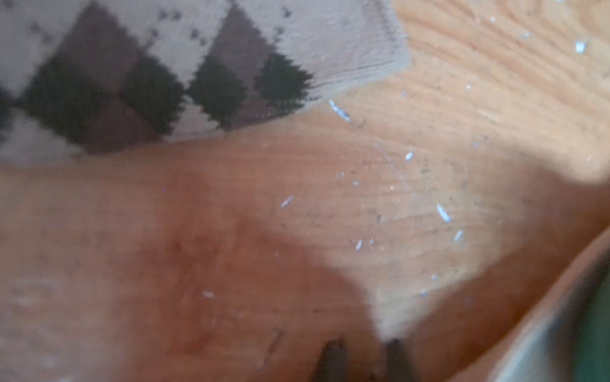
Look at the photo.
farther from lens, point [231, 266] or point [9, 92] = Point [231, 266]
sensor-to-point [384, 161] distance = 10.2 cm
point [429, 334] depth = 10.6 cm
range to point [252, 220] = 9.6 cm
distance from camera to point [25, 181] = 8.7 cm
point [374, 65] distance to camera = 10.0 cm
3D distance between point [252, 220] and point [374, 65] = 4.8 cm
